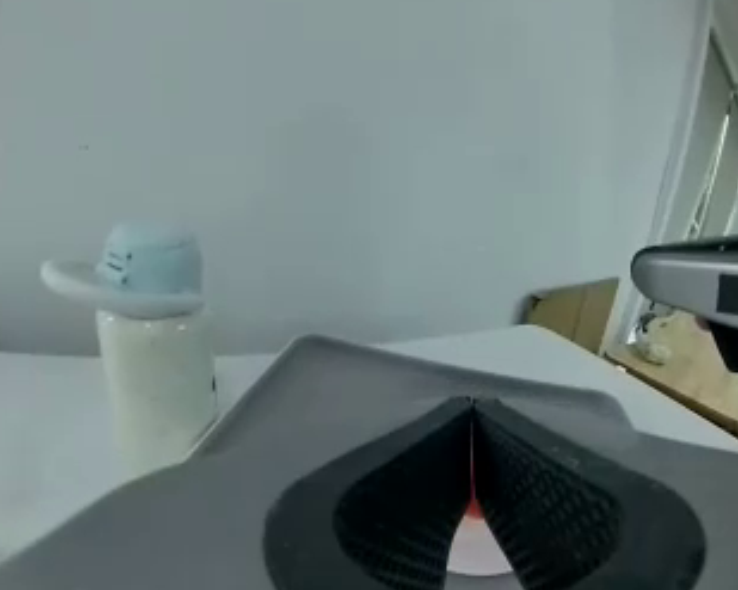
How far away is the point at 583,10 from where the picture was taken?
0.568 metres

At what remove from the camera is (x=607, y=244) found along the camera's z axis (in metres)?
1.012

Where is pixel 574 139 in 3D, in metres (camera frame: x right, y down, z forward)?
(0.492, -0.375, 0.728)

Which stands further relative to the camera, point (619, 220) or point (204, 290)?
point (619, 220)

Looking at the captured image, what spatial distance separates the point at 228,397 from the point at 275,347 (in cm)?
22.9

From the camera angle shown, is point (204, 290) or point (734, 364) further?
point (204, 290)

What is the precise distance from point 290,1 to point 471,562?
0.609 meters

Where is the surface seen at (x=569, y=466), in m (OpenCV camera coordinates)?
(0.040, 0.039, 0.067)

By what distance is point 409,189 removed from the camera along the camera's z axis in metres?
0.588

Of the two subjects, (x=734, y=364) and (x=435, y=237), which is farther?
(x=435, y=237)

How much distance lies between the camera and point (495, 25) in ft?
1.667

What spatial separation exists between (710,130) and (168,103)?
2.967m

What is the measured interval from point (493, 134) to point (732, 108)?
3.098m

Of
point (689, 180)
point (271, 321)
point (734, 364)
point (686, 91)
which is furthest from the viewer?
point (689, 180)

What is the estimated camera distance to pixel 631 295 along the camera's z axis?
51.57 inches

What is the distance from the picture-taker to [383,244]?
612 mm

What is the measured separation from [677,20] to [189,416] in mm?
1669

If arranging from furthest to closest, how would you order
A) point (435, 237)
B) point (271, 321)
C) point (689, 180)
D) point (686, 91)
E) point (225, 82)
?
point (689, 180) > point (686, 91) > point (435, 237) > point (271, 321) > point (225, 82)

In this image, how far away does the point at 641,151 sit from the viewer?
0.920m

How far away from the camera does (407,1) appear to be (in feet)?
1.433

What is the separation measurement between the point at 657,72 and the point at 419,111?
1014 millimetres

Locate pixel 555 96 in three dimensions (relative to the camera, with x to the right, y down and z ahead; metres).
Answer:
(0.396, -0.434, 0.641)

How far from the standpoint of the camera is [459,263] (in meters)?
0.714
